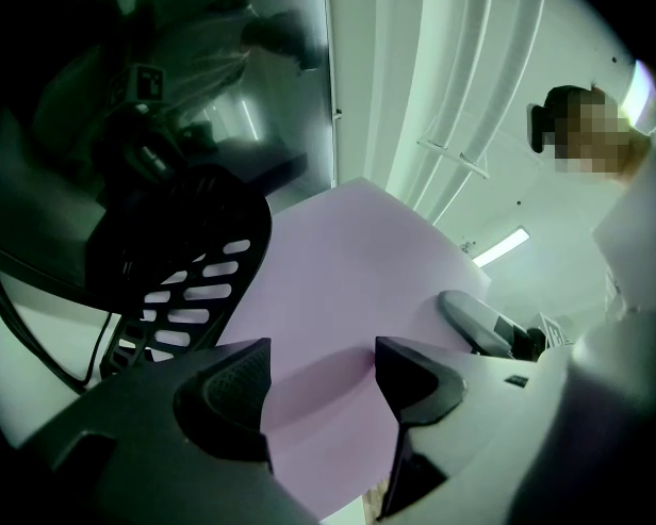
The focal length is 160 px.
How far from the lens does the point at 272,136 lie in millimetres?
139

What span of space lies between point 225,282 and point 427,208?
1294 mm

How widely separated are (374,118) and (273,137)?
0.79m

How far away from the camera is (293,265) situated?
12.0 cm

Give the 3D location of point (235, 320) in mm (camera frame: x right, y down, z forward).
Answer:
(-66, 42, 103)

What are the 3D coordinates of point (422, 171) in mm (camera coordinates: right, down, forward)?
(582, -557, 829)

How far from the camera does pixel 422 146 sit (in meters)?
0.69

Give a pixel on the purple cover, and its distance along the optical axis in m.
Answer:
(345, 277), 0.117 m

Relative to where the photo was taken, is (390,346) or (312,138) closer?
(390,346)

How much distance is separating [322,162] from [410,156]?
3.166ft

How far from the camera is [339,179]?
1052 mm

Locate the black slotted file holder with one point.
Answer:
[187,298]

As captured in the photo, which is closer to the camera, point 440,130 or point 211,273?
point 211,273

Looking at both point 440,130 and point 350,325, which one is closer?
point 350,325

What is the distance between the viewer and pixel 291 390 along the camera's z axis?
0.275 feet

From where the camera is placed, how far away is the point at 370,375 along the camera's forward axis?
90 mm

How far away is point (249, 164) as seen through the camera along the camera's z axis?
5.61 inches

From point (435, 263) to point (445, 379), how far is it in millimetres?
126

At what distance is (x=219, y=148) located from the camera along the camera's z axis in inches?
4.23
